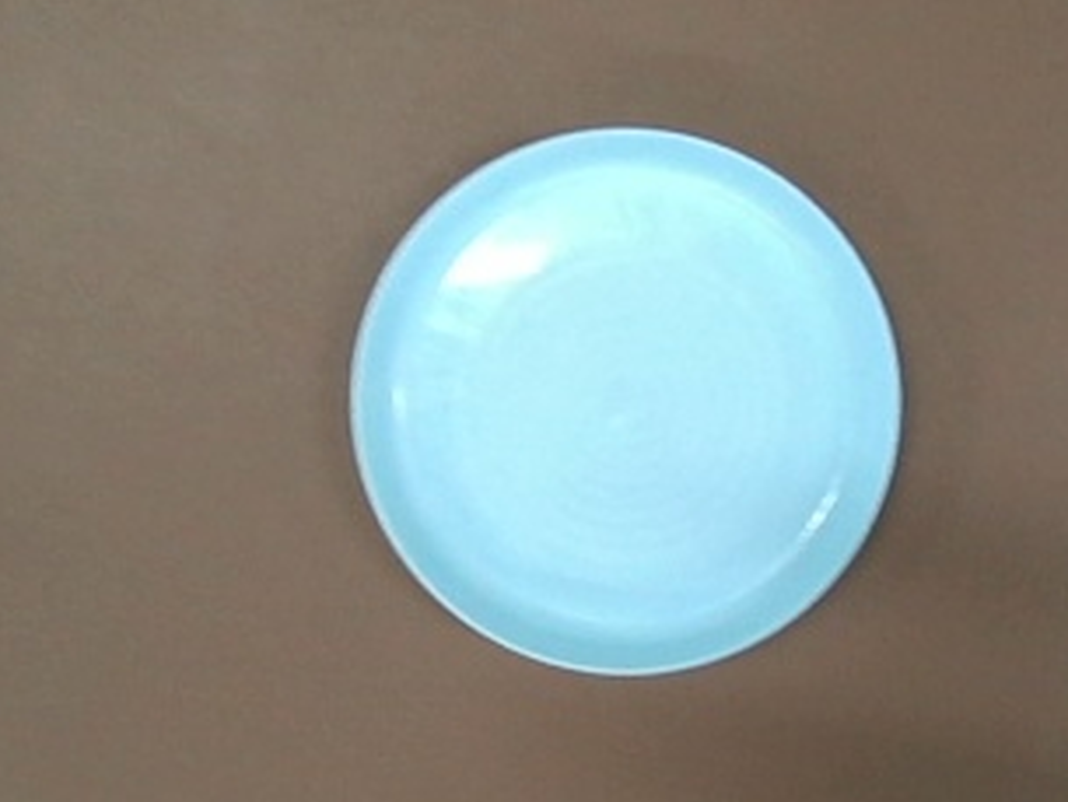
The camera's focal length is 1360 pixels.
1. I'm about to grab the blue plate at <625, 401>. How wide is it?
About 18.7 centimeters.
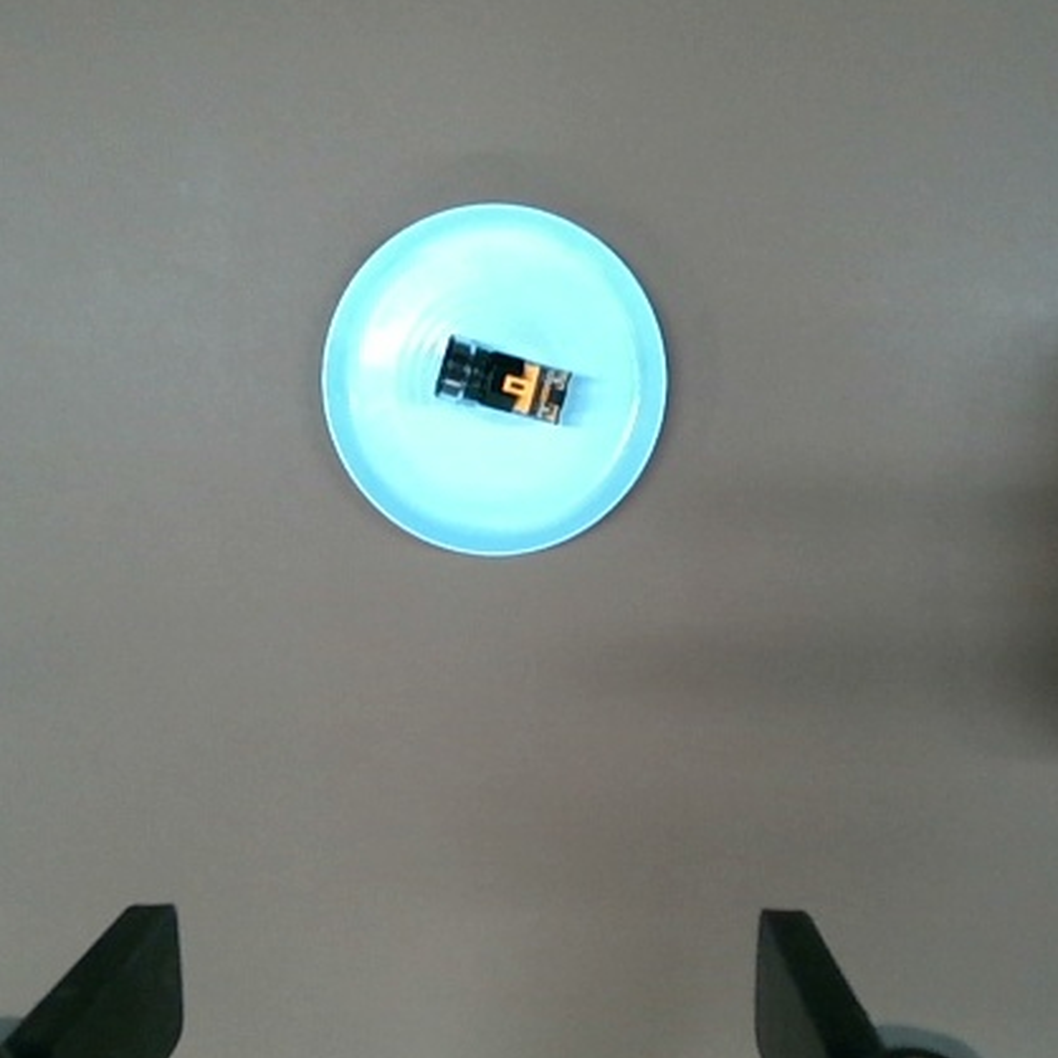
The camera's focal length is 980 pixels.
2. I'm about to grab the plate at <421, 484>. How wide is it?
About 18.6 centimeters.
